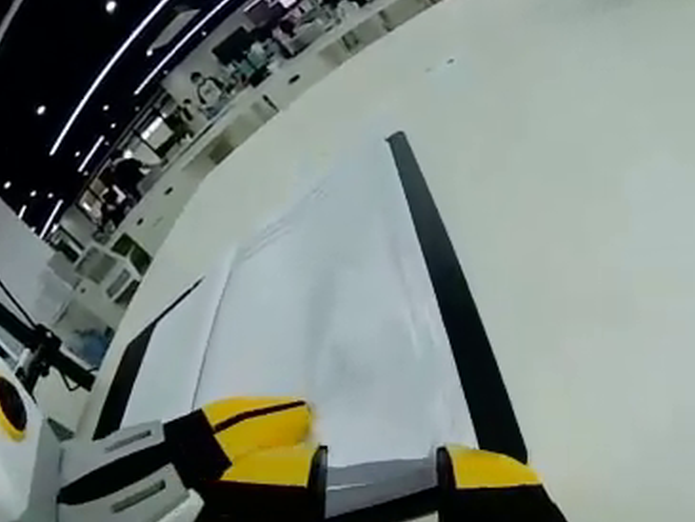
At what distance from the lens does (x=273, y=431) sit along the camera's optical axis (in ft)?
0.533

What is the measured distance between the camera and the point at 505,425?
0.124m

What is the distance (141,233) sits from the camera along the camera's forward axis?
8.478 feet

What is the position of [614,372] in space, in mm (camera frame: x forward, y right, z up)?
(110, 89, -37)

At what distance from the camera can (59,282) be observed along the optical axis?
306.5 centimetres

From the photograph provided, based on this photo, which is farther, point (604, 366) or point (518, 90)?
point (518, 90)

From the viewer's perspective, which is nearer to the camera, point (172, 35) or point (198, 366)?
point (198, 366)

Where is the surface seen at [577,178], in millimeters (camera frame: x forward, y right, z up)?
(179, 117, 44)

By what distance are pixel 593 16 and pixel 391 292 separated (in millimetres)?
355

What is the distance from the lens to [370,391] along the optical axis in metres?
0.163

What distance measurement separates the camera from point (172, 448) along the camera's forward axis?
0.150 meters

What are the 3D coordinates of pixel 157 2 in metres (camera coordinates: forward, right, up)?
(3.942, -2.481, 3.297)

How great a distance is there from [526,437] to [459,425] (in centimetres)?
2.4

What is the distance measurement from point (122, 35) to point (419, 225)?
5555 millimetres

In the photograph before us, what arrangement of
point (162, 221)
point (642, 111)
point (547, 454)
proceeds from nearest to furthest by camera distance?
1. point (547, 454)
2. point (642, 111)
3. point (162, 221)

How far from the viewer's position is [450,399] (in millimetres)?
138

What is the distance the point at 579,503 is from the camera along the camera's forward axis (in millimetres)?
90

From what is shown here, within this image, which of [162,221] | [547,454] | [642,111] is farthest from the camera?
[162,221]

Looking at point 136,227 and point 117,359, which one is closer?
point 117,359

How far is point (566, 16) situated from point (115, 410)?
683mm

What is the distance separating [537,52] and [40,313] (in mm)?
4475

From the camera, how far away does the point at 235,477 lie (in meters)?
0.085

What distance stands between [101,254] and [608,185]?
3.377 m
